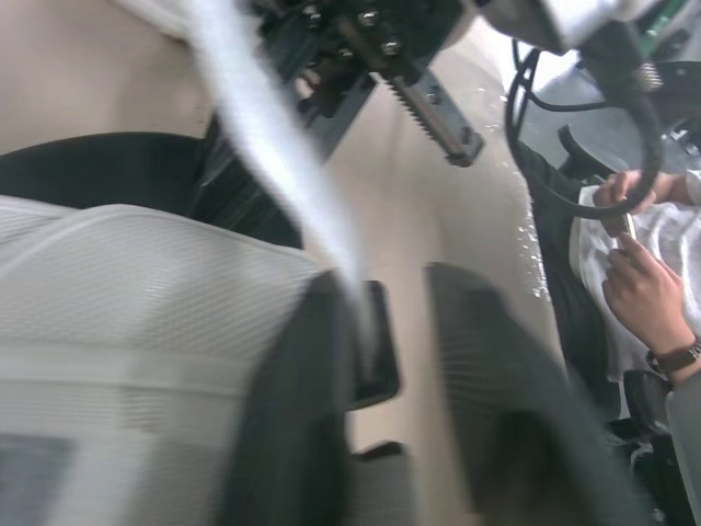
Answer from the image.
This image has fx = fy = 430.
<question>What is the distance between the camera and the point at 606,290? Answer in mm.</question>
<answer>754 mm.</answer>
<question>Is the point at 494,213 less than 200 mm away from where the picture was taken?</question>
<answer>No.</answer>
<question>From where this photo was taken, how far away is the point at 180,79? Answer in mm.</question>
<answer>182 mm.</answer>
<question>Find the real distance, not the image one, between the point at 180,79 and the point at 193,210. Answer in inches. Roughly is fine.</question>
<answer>4 in.</answer>
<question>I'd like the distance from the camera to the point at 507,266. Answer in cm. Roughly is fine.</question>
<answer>25 cm.</answer>
